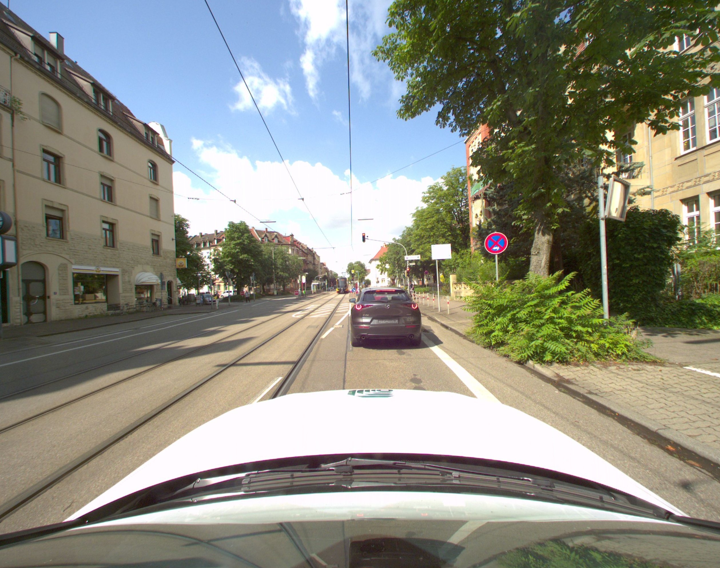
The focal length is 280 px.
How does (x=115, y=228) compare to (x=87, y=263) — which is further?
(x=115, y=228)

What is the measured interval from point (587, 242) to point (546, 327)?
488 cm

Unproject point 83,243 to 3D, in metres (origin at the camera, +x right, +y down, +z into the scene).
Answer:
(-18.95, -2.76, 19.58)

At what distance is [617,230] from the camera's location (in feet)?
23.8

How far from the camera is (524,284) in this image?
5.63 metres

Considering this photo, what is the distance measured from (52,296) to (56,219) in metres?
6.43

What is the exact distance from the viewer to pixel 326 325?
35.2 ft

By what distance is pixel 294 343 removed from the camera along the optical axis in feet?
25.1

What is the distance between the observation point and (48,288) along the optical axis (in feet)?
56.8

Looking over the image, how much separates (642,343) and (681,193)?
10491 millimetres

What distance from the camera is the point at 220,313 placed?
23.1 m

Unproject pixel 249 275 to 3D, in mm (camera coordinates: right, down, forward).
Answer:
(-19865, -1567, 50690)

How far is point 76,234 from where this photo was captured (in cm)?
1911

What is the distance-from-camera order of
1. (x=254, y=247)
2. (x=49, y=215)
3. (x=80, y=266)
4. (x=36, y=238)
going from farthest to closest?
1. (x=254, y=247)
2. (x=80, y=266)
3. (x=49, y=215)
4. (x=36, y=238)

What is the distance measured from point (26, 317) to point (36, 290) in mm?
1915

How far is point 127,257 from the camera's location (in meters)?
23.3

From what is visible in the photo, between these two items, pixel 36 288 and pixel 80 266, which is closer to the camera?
pixel 36 288

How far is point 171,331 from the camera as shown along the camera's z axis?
12446mm

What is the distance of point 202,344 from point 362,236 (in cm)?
1954

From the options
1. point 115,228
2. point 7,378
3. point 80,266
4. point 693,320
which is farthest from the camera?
point 115,228

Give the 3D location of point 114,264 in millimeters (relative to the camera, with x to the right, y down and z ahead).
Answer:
(-18965, -1491, 22005)

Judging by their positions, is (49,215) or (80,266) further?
(80,266)

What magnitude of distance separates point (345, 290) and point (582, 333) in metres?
53.3
